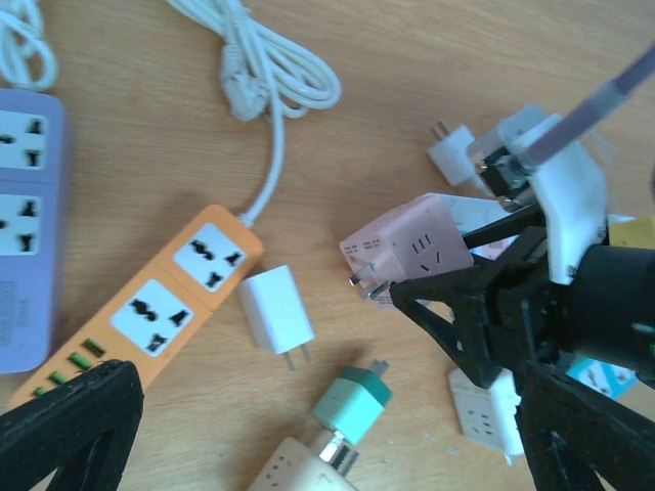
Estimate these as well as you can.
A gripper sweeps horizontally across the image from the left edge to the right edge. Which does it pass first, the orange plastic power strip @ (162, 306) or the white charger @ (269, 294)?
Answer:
the orange plastic power strip
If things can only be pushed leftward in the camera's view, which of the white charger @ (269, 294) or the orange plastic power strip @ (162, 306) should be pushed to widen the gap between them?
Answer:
the orange plastic power strip
